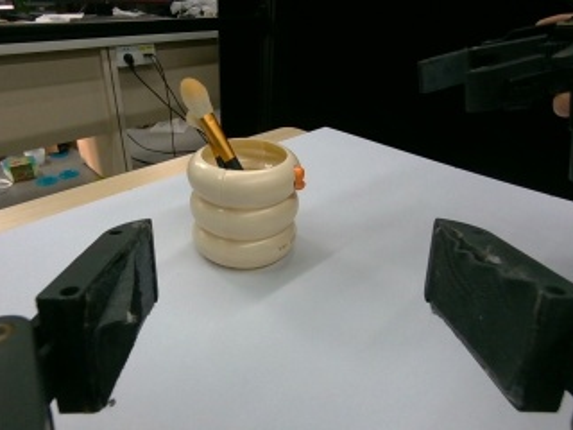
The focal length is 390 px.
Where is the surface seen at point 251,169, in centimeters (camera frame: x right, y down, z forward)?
(-3.6, -4.6, 39.1)

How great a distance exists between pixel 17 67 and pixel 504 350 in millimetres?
1665

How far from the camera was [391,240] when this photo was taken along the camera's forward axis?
0.421 metres

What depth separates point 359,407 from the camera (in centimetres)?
25.2

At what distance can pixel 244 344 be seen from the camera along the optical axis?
0.290 m

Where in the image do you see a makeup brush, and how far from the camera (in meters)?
(206, 122), 0.347 meters

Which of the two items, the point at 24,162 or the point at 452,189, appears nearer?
the point at 452,189

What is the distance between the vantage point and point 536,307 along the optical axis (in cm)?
6.8

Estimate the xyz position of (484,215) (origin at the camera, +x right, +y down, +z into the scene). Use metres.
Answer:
(0.236, 0.001, 0.480)

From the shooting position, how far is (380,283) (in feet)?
1.182

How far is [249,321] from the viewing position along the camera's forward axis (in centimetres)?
31.0

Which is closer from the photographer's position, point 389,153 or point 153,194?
point 153,194

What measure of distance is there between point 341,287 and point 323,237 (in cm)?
8.1

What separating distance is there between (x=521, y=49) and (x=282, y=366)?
27.9cm

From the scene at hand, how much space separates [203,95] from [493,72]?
0.734 feet

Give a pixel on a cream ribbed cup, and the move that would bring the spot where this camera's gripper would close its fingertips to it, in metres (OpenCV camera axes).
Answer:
(244, 215), offset (-0.038, -0.007, 0.216)

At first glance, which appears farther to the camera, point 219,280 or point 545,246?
point 545,246

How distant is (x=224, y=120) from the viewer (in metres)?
1.568

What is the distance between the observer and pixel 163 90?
1.685 metres
